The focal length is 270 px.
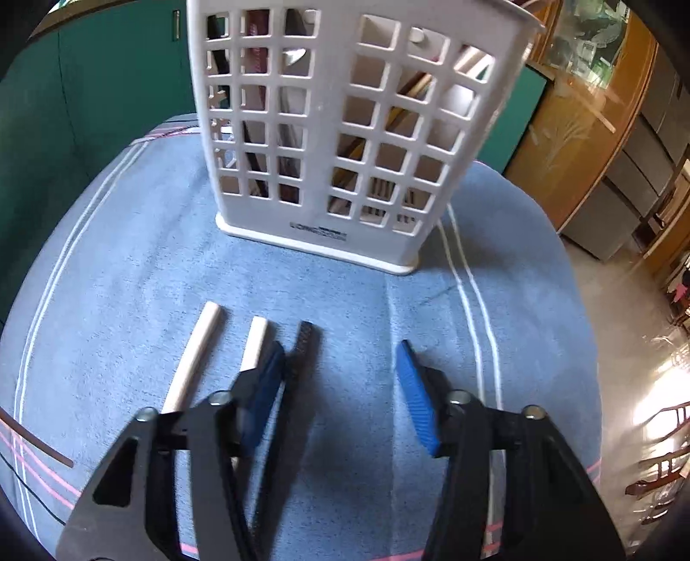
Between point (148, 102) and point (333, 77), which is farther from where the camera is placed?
point (148, 102)

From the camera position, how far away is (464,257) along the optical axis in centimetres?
17.8

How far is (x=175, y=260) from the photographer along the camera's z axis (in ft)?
0.467

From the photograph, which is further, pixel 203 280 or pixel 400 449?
pixel 203 280

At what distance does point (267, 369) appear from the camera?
0.093 meters

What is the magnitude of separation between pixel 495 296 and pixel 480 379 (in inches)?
2.47

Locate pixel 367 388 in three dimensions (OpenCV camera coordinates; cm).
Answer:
(1.3, 5.2, 12.1)

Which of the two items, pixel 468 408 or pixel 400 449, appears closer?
pixel 468 408

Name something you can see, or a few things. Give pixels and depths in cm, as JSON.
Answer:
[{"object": "black chopstick", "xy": [304, 345], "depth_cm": 12.8}, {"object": "basket", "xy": [345, 130], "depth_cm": 9.6}, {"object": "blue cloth", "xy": [130, 259], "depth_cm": 13.6}]

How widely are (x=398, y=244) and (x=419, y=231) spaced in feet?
0.050

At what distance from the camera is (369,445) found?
0.346 ft

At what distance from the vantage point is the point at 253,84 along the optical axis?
3.22 inches

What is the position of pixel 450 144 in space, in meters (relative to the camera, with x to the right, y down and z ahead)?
(0.045, -0.056, 0.093)

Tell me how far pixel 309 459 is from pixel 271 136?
0.472ft

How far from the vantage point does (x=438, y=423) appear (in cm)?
6.5

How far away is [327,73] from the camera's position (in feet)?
0.248

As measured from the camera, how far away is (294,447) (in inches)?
3.96

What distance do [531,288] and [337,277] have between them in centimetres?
15.6
